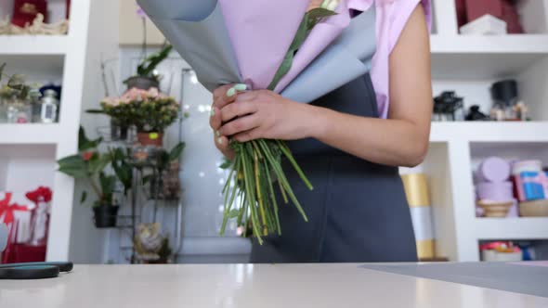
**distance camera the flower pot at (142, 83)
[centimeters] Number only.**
228

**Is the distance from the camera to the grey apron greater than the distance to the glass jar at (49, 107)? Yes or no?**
no

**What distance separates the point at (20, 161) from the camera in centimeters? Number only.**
238

